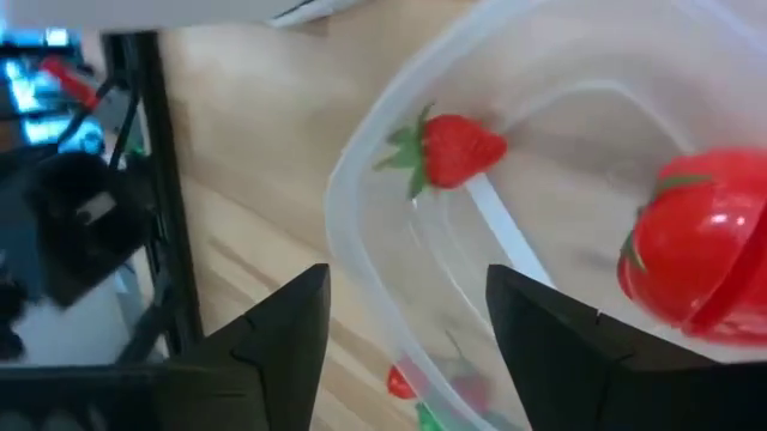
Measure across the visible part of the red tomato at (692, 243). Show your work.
Actual span ~ 5.0 cm
Endpoints: (692, 156), (692, 337)
Span in pixels = 337 - 156 = 181 px
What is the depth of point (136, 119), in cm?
36.1
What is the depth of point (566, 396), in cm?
7.1
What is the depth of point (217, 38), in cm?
28.2
